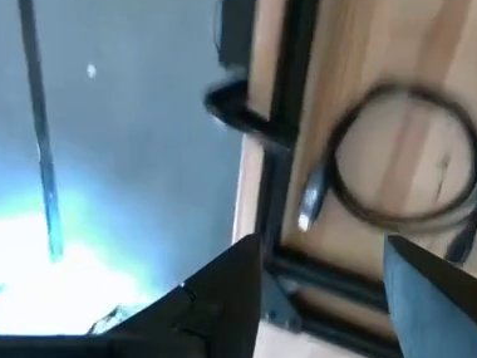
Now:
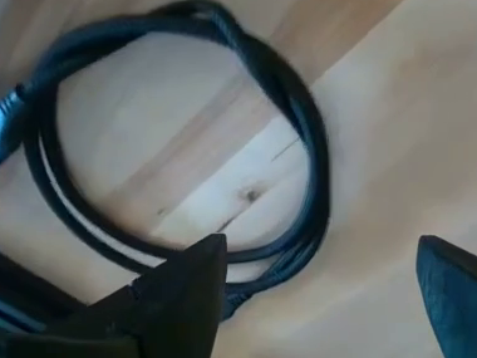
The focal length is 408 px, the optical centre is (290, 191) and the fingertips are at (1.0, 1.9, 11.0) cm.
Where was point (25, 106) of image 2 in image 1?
[323, 173]
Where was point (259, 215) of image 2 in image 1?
[456, 172]
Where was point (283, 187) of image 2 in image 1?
[457, 151]
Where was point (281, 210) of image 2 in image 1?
[465, 165]
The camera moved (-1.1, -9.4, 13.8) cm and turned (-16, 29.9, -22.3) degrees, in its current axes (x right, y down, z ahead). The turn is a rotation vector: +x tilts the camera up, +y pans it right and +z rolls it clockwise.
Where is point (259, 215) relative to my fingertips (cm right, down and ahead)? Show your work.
Match in image 1: (456, 172)
Lens distortion: small
Without the rotation = (456, 172) rotated by (16, -29.9, 22.3) degrees = (257, 82)
Disparity in y = 82 - 215 = -133 px
Pixels from centre = 82 - 191 = -109 px
Depth = (focal length * move down - pixels from centre * move ahead) / disparity = (408 * (-9.4) - (-109) * 13.8) / (-133) = (-3835.2 - (-1504.2)) / (-133) = -2331 / (-133) = 17.5 cm
Right of the camera = (x - centre x) * depth / focal length = (259 - 290) * 17.5 / 408 = -1.3 cm
Down from the camera = (y - centre y) * depth / focal length = (215 - 191) * 17.5 / 408 = 1.0 cm
From the fingertips = (right, down, depth) - fingertips = (-1.3, 1.0, 17.5) - (1.0, 1.9, 11.0) = (-2.3, -0.9, 6.5) cm
If I closed now, would that point be between the fingertips? no
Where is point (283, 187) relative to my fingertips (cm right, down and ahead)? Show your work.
Match in image 1: (457, 151)
Lens distortion: small
Without the rotation = (457, 151) rotated by (16, -29.9, 22.3) degrees = (267, 63)
Disparity in y = 63 - 187 = -124 px
Pixels from centre = 63 - 191 = -128 px
Depth = (focal length * move down - pixels from centre * move ahead) / disparity = (408 * (-9.4) - (-128) * 13.8) / (-124) = (-3835.2 - (-1766.4)) / (-124) = -2068.8 / (-124) = 16.7 cm
Right of the camera = (x - centre x) * depth / focal length = (283 - 290) * 16.7 / 408 = -0.3 cm
Down from the camera = (y - centre y) * depth / focal length = (187 - 191) * 16.7 / 408 = -0.2 cm
From the fingertips = (right, down, depth) - fingertips = (-0.3, -0.2, 16.7) - (1.0, 1.9, 11.0) = (-1.3, -2.1, 5.7) cm
If I closed now, would that point be between the fingertips? no
